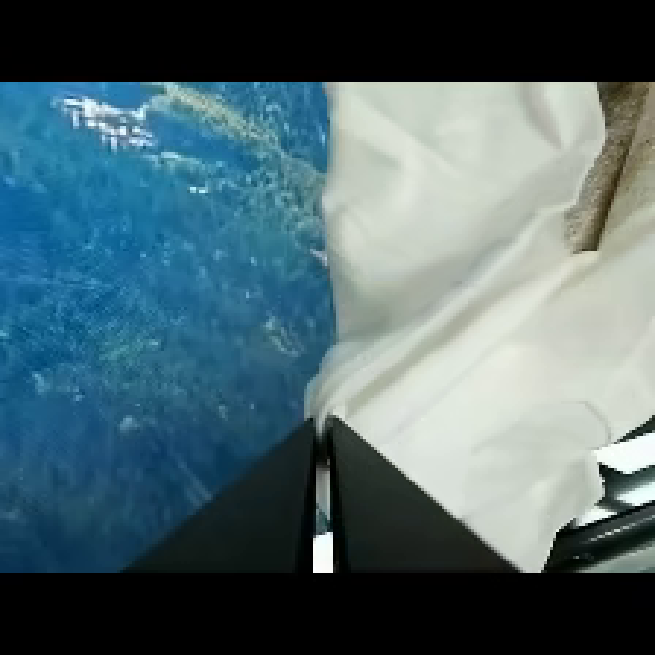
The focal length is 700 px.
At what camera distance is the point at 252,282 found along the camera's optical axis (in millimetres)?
271

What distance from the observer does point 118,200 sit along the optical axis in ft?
0.80

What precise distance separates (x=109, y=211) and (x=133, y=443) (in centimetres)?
8.5

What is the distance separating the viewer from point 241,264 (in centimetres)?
26.8

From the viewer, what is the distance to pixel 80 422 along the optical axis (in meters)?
0.25

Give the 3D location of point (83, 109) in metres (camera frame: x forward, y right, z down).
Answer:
(0.234, -0.074, -0.077)

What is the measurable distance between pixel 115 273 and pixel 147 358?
0.03m

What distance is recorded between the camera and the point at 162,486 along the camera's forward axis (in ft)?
0.89

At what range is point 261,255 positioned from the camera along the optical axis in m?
0.27

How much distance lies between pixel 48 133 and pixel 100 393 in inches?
3.58

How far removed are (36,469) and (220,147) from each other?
133 millimetres

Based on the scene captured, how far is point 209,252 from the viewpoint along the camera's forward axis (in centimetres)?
26.2

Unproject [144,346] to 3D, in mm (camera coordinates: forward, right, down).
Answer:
(257, -59, 3)

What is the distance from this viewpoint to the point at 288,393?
0.29 metres

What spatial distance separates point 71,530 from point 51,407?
47mm

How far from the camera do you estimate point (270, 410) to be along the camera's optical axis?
0.28 metres

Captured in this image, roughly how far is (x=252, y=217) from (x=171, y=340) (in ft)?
0.18

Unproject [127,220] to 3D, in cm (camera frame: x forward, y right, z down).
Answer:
(24.7, -6.3, -4.2)
